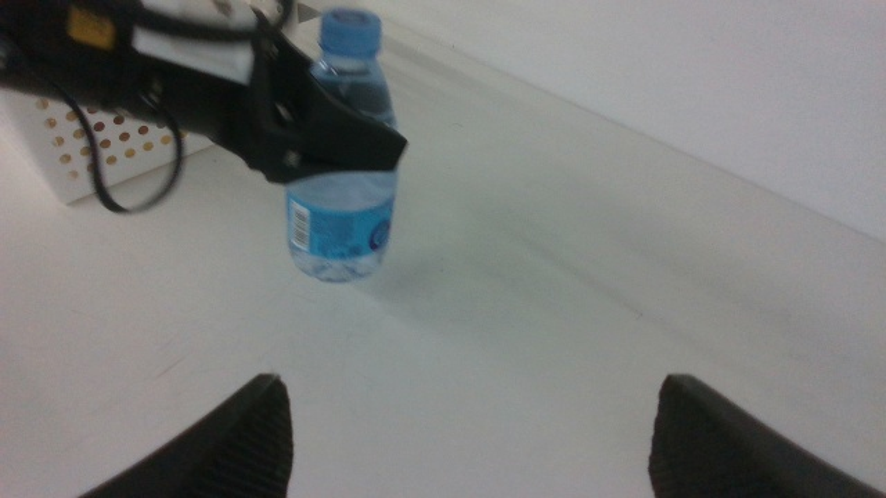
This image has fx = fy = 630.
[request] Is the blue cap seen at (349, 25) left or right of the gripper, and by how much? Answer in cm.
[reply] 5.3 cm to the left
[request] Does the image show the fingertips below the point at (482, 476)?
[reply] no
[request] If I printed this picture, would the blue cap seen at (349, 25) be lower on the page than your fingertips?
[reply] no
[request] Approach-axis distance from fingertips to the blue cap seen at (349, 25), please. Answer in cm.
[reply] 22.0 cm
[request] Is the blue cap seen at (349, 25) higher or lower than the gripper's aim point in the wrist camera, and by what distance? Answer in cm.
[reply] 6.7 cm up
